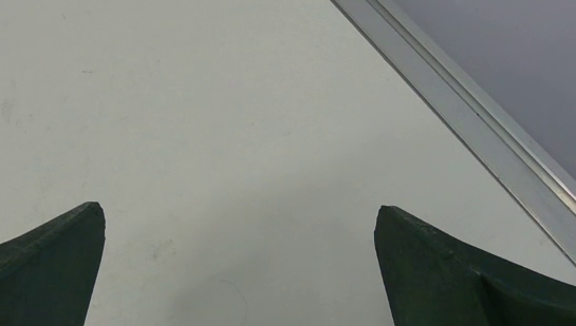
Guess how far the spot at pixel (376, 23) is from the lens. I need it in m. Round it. 0.35
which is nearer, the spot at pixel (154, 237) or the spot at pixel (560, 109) spot at pixel (154, 237)
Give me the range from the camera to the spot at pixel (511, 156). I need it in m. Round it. 0.30
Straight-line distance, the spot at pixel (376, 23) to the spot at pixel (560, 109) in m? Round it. 0.14
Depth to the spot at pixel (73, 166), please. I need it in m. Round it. 0.26
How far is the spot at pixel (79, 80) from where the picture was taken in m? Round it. 0.29
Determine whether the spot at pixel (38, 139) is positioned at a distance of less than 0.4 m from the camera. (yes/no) yes
